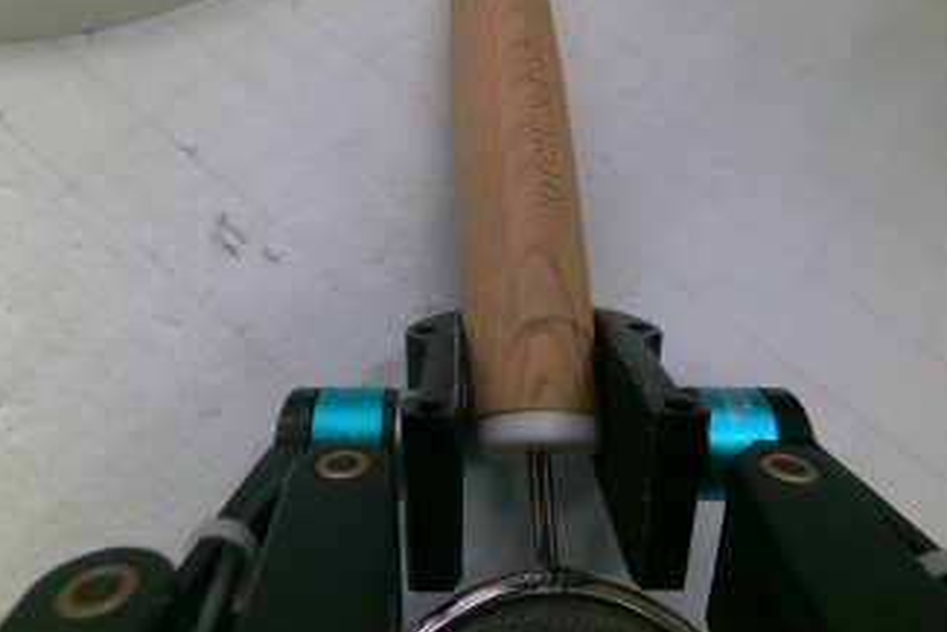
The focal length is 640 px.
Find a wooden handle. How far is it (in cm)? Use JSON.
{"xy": [528, 318], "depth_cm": 8.7}
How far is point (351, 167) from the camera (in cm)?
12.6
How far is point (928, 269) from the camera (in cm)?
12.3
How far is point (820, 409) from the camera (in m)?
0.114
